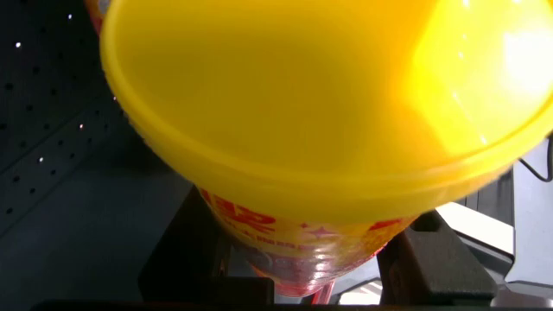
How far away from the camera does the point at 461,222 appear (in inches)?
11.79

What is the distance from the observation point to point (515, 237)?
0.307 meters

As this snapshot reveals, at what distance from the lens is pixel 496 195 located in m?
0.329

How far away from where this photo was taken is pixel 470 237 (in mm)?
294

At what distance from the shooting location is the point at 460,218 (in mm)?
301

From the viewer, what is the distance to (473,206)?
1.027ft

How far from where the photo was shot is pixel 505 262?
0.291 meters

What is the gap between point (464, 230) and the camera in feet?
0.968
